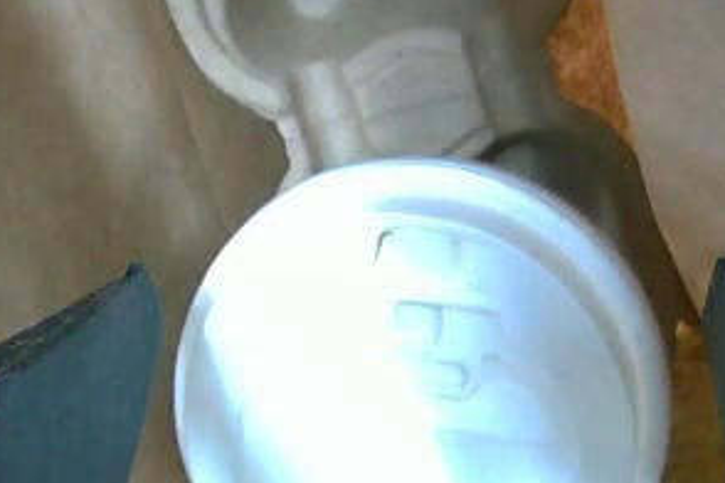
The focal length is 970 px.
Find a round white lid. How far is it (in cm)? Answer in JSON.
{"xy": [425, 370], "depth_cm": 14.5}
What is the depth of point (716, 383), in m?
0.146
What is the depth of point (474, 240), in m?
0.141
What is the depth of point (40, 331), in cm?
12.0
